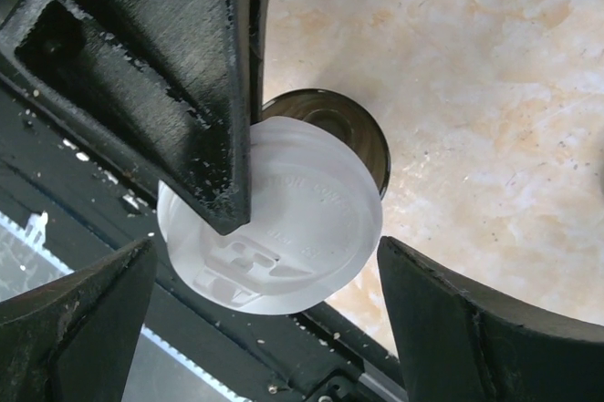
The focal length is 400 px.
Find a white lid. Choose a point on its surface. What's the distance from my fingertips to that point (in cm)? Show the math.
Where the fingertips would meet: pixel (266, 245), depth ≈ 14.9 cm
White lid: pixel (266, 270), depth ≈ 15.4 cm
Ahead = object depth − fingertip depth = 15.4 − 14.9 = 0.5 cm
Right of the fingertips ≈ 0.0 cm
Down from the fingertips ≈ 1.0 cm
Total distance = √(ahead² + right² + down²) = √(0.5² + 0.0² + 1.0²) = 1.1 cm
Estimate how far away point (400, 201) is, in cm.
31.8
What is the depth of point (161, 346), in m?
0.407
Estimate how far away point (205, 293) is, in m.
0.160
